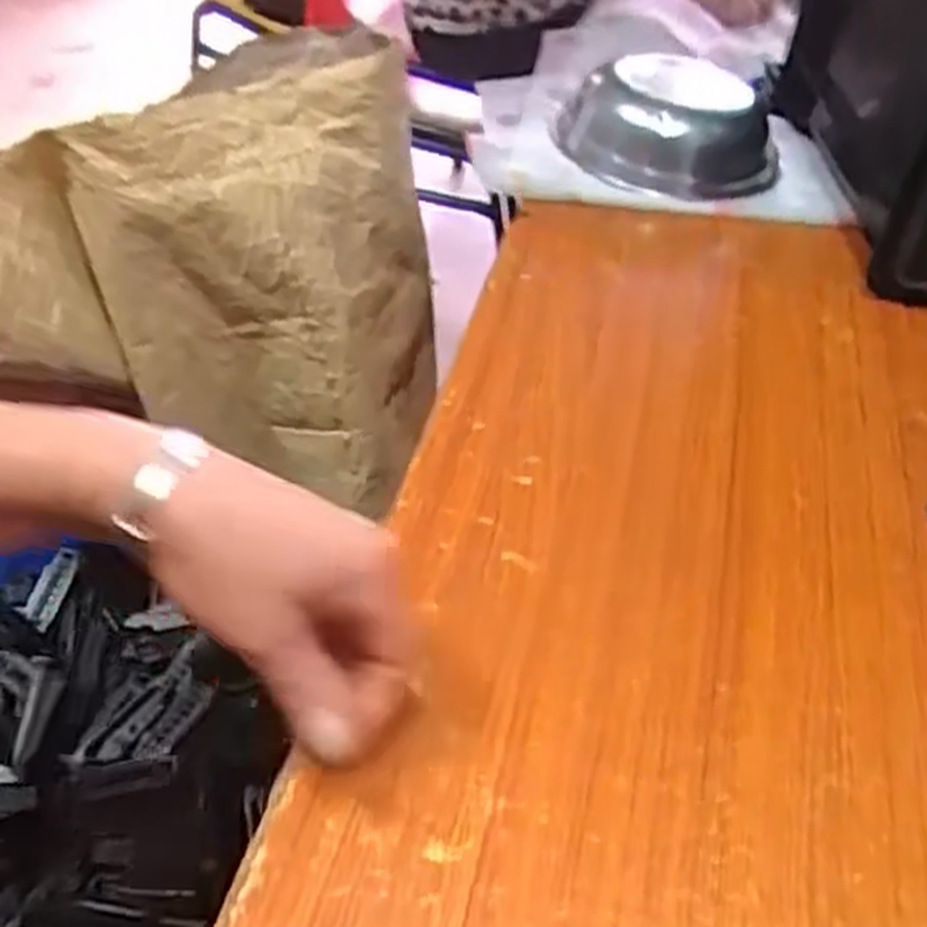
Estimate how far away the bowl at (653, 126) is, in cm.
85.1
